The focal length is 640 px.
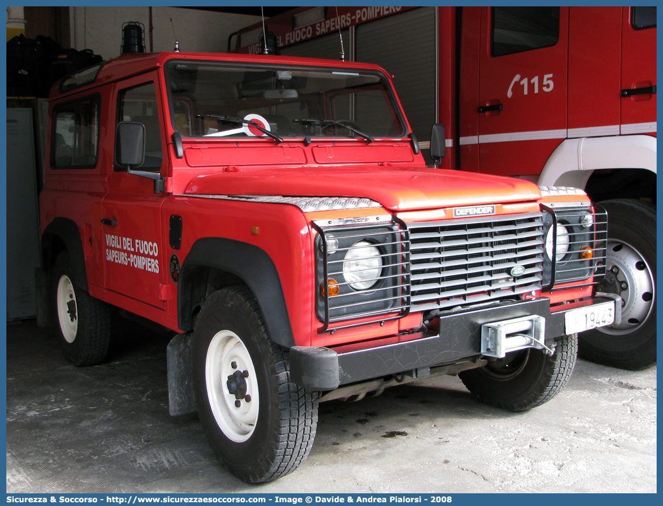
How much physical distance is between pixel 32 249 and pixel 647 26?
5651 mm

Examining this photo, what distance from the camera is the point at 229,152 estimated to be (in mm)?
3592

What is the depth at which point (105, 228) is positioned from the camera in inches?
162

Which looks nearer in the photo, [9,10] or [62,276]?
[62,276]

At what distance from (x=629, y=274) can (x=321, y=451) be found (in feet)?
8.13

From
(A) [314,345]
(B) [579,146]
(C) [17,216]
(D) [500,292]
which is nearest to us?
(A) [314,345]

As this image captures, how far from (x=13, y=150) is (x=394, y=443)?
4992 millimetres

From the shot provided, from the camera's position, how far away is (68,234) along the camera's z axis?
15.0ft

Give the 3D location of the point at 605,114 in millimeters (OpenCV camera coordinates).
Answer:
(1765, -894, 4152)

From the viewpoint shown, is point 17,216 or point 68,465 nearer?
point 68,465

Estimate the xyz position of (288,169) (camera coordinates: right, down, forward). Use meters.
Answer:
(-0.24, -0.46, 3.56)

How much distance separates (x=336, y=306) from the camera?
2439 millimetres

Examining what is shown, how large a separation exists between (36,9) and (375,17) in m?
6.23

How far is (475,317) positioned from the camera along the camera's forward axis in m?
2.75

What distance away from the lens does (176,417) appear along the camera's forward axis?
12.5ft

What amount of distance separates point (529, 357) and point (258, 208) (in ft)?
6.03

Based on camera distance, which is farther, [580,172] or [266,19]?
[266,19]

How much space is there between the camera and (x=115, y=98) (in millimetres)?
4062

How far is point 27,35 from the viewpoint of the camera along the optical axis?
30.5ft

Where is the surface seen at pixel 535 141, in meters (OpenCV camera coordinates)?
(1.43, -0.79, 4.52)

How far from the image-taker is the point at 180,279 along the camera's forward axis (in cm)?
318

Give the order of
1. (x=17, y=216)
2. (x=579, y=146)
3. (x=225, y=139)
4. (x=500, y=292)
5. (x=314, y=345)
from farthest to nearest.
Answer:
(x=17, y=216) > (x=579, y=146) > (x=225, y=139) > (x=500, y=292) > (x=314, y=345)

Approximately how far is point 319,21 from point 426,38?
1595mm
